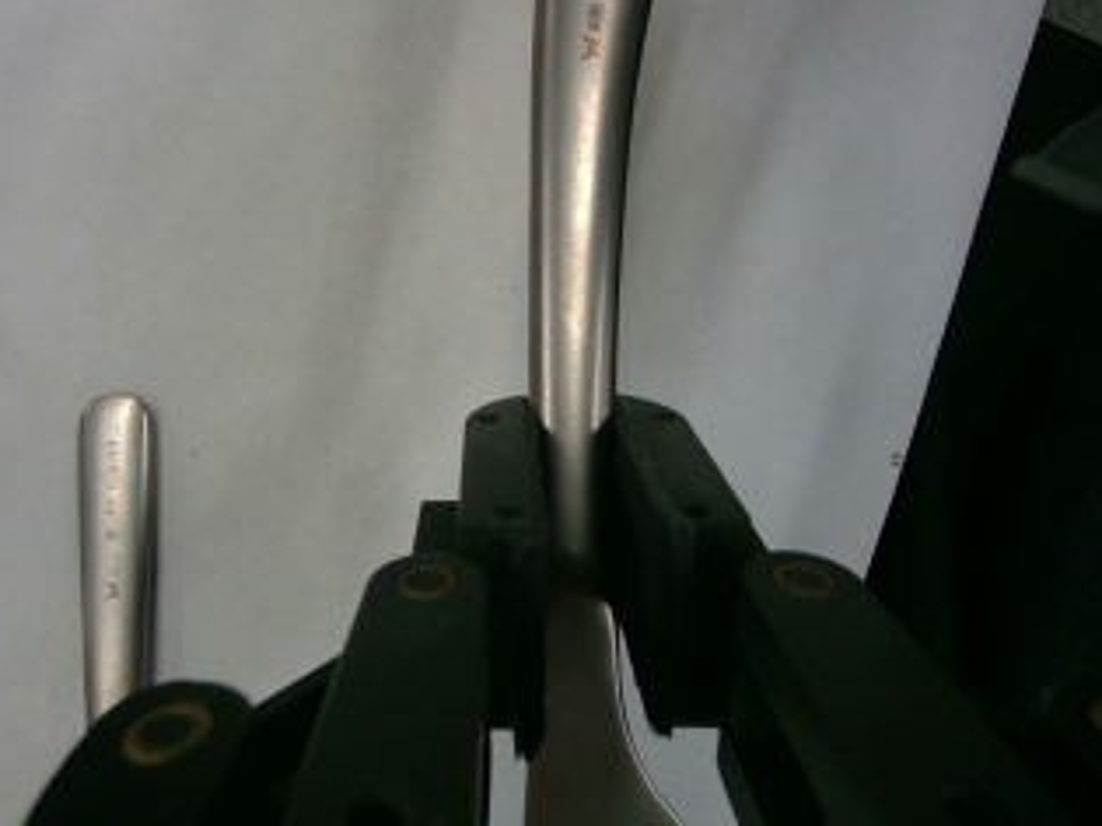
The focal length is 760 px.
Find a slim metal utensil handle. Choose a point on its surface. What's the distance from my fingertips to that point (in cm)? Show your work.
Where the fingertips would meet: pixel (571, 457), depth ≈ 11.4 cm
Slim metal utensil handle: pixel (117, 481), depth ≈ 14.5 cm
Ahead = object depth - fingertip depth = 14.5 - 11.4 = 3.1 cm
Right of the fingertips ≈ -8.4 cm
Down from the fingertips ≈ 0.7 cm
Straight-line distance = √(ahead² + right² + down²) = √(3.1² + (-8.4)² + 0.7²) = 9.0 cm
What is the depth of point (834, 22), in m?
0.172
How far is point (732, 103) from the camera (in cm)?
16.8
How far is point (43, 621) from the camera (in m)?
0.143
